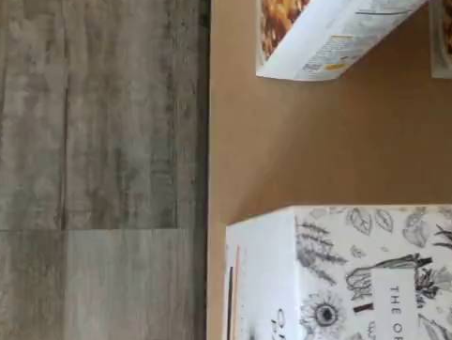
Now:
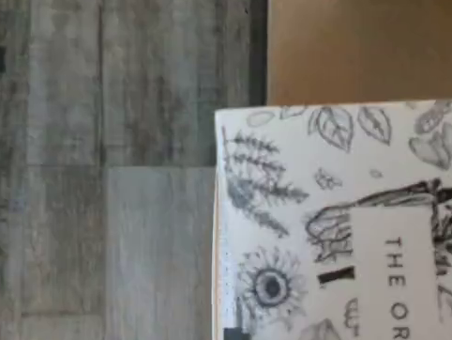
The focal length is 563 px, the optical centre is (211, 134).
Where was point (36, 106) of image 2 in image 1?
[5, 177]
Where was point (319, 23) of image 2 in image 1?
[251, 107]
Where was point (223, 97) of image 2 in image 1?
[173, 166]
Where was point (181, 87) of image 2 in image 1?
[136, 159]
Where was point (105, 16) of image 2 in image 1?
[70, 97]
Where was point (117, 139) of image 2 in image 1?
[78, 205]
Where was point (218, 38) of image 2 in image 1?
[169, 116]
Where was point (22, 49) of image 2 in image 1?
out of view
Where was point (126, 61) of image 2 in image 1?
[88, 136]
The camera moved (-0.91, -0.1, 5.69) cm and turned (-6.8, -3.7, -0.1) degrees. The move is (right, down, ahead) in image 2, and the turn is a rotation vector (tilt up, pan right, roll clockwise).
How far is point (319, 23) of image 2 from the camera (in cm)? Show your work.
Same point in image 1: (251, 107)
Lens distortion: small
With the camera's turn undone = (251, 107) rotated by (6.8, 3.7, 0.1) degrees = (289, 39)
Disparity in x = 289 − 319 = -30 px
Pixels from centre = 289 − 211 = 78 px
Depth = (focal length × move right − pixels from centre × move ahead) / disparity = (563 × (-0.91) − 78 × 5.69) / (-30) = (-512.33 − 443.82) / (-30) = -956.15 / (-30) = 31.9 cm
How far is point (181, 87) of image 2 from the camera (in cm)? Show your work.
Same point in image 1: (136, 159)
Lens distortion: small
With the camera's turn undone = (136, 159) rotated by (6.8, 3.7, 0.1) degrees = (173, 92)
Disparity in x = 173 − 181 = -8 px, too small to triangulate
Depth by eye ≈ 39.2 cm
